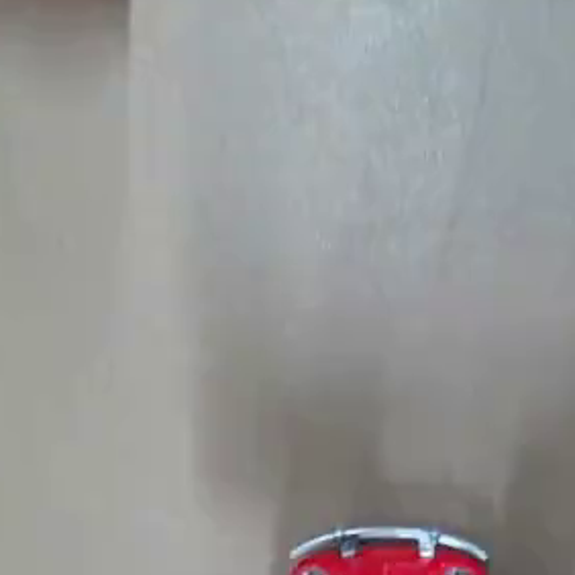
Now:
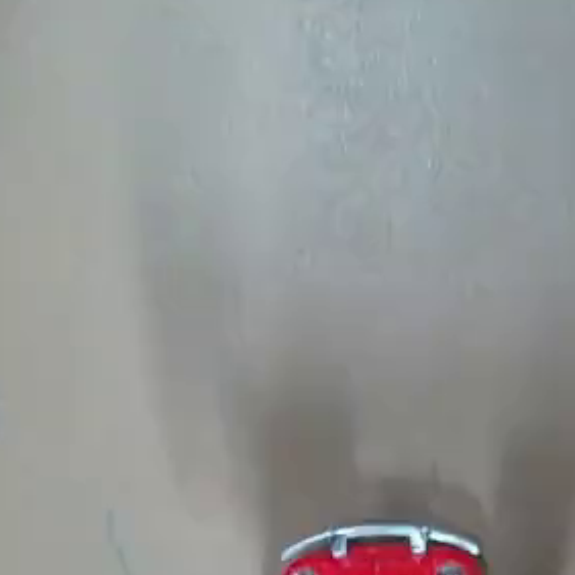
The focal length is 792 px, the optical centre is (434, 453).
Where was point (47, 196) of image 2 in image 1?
[116, 419]
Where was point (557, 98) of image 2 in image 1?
out of view
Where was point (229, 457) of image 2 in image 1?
out of view
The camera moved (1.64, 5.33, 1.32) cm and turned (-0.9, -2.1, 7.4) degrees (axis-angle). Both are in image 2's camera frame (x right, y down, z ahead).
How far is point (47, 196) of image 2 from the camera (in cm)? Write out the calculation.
Same point in image 1: (116, 419)
Lens distortion: small
Without the rotation = (116, 419) rotated by (0.9, 2.1, -7.4) degrees = (147, 446)
Parallax in y = 446 - 196 = 250 px
Pixels from centre = 446 - 453 = -7 px
Depth = (focal length · move down - pixels from centre · move ahead) / parallax = (792 · 5.33 - (-7) · 1.32) / 250 = (4221.36 - (-9.24)) / 250 = 4230.6 / 250 = 16.9 cm
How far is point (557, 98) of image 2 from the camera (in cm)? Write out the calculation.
Same point in image 1: out of view, so can't triangulate
Estimated depth ≈ 15.9 cm
